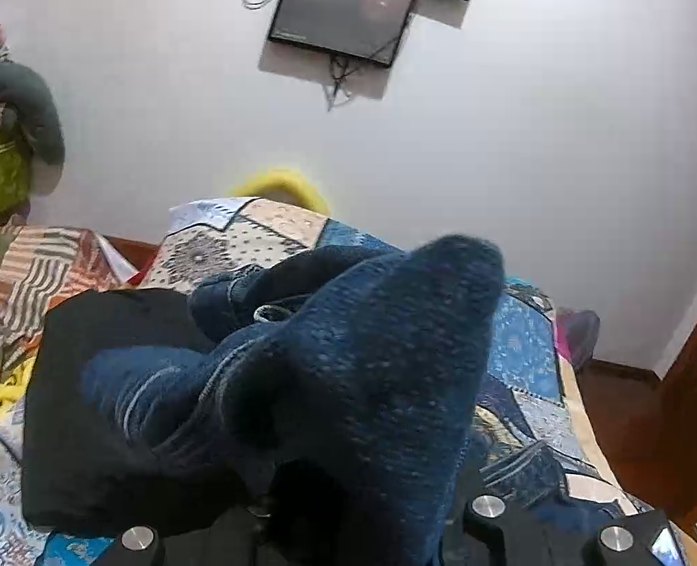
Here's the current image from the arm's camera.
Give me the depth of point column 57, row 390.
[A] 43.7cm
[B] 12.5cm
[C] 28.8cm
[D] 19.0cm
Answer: C
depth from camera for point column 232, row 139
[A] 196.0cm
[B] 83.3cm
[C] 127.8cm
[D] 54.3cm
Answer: C
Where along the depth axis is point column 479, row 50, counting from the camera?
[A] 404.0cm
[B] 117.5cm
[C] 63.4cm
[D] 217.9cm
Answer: B
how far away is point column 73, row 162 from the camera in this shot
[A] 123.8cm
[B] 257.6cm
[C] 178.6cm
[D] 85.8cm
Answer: A
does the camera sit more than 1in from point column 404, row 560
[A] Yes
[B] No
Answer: A
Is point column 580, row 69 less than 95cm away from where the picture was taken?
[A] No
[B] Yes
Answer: A
